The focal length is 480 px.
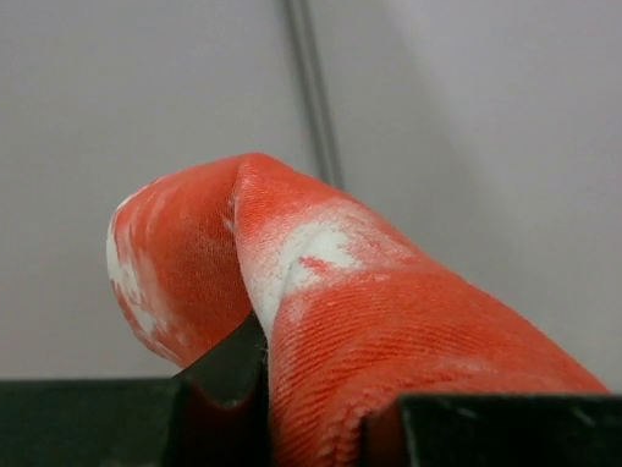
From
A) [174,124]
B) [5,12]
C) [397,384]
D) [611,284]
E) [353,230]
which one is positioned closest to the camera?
[397,384]

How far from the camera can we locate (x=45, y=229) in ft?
1.180

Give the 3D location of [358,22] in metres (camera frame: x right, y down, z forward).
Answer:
(0.059, -0.263, 0.594)

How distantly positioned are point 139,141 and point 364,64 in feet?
1.055

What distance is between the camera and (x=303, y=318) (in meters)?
0.078

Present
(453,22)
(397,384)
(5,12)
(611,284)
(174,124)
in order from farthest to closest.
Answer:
(611,284) > (453,22) > (174,124) > (5,12) > (397,384)

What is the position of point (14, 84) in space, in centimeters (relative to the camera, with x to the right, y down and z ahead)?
(-21.9, -11.0, 34.3)

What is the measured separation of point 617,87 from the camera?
19.98 inches

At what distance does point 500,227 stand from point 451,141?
5.46 inches

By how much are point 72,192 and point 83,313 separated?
0.331 ft

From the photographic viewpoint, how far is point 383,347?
7.0cm

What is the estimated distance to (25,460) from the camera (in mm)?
30

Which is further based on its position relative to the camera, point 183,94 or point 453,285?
point 183,94

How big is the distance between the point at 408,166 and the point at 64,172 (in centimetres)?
44.5

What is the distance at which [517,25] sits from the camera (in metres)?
0.518

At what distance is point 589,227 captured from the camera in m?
0.597

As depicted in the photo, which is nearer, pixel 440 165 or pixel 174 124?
pixel 174 124

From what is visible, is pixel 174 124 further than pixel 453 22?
No

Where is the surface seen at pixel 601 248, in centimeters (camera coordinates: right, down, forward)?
(36.6, 1.9, 60.5)

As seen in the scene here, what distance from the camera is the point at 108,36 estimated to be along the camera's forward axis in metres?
0.401

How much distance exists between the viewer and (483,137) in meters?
0.599

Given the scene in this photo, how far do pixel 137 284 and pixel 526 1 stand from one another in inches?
20.65

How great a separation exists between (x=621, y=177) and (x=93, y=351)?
588mm
